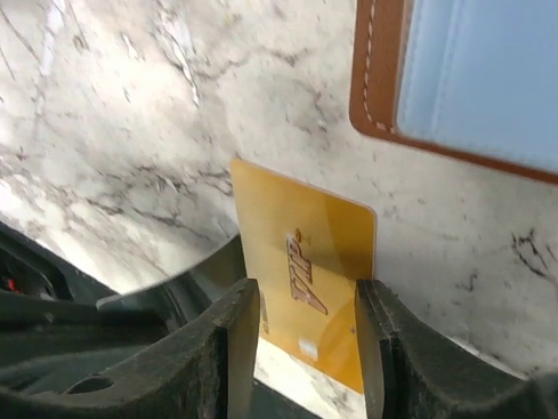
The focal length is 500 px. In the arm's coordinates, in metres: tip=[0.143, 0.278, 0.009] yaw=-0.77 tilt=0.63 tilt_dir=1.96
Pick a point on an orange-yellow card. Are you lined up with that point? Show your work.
Orange-yellow card: pixel (307, 230)
Where the gripper would land, going straight down: (331, 268)
Gap right in the image ~ -0.008 m
Gap up in the image ~ 0.011 m
Image right, in the arm's axes = (cos(yaw), sin(yaw)) = (cos(-0.77), sin(-0.77)) = (0.718, -0.696)
Image up, in the arm's axes = (-sin(yaw), cos(yaw)) = (0.696, 0.718)
Move = gap right * image right + gap up * image up = -0.008 * (0.718, -0.696) + 0.011 * (0.696, 0.718) = (0.002, 0.013) m
Goal = tip + move = (0.143, 0.278) + (0.002, 0.013) = (0.145, 0.291) m
Length of the move = sqrt(0.002**2 + 0.013**2) = 0.013 m
Lined up (within 0.02 m)? 0.013 < 0.02, so yes
